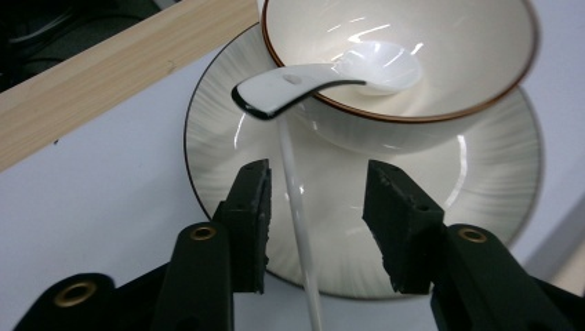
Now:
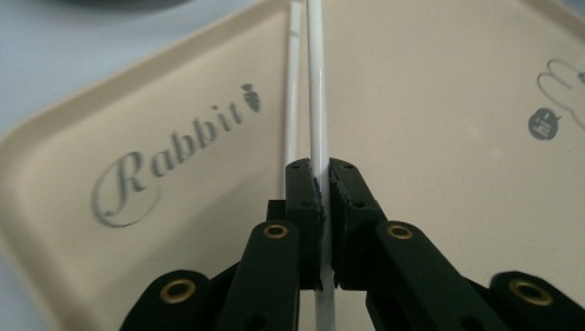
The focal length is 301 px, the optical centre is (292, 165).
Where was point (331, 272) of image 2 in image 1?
on the gripper
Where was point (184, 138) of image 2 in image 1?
out of view
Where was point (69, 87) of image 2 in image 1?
out of view
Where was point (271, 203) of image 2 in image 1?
on the gripper
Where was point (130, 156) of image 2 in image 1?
out of view
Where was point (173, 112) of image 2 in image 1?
out of view
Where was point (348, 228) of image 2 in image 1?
on the gripper
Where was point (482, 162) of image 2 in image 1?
out of view
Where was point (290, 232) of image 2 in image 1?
on the gripper
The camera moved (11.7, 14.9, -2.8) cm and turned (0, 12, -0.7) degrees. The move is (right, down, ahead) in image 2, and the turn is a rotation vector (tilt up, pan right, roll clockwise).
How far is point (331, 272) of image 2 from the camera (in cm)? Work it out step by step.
In image 1: it moves with the camera, so can't triangulate
Depth ≈ 8.8 cm
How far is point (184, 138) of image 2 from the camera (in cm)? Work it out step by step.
In image 1: out of view, so can't triangulate
Depth ≈ 15.8 cm
